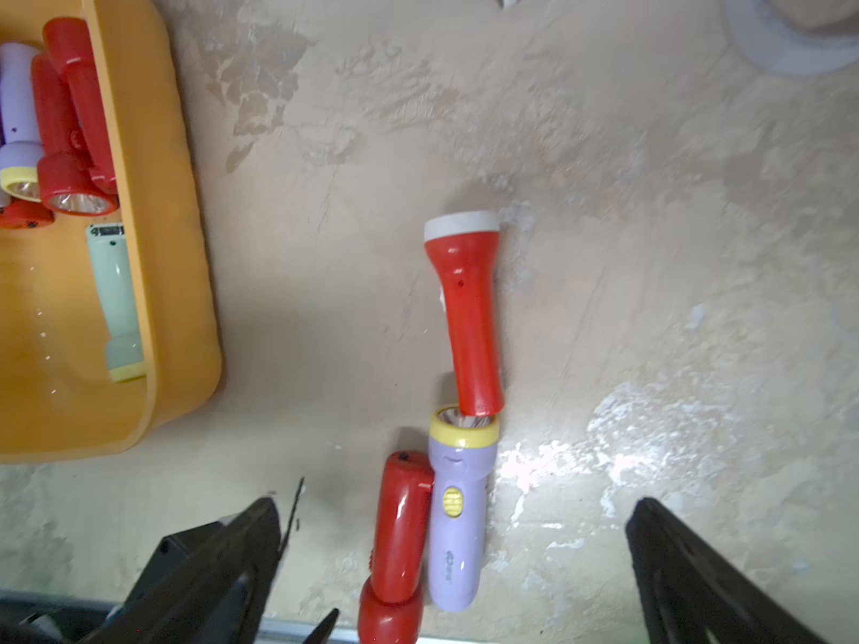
- For a student exercise: find the displacement, in the gripper frame, from the fingertips to the red flashlight seen at (460,238). Report lengths in centimetres. No need to be exact.
- Go 0cm to the right, 3cm up and 14cm forward.
- Distance of the tape roll from the gripper fingertips in centimetres? No need to be exact.
- Something like 26cm.
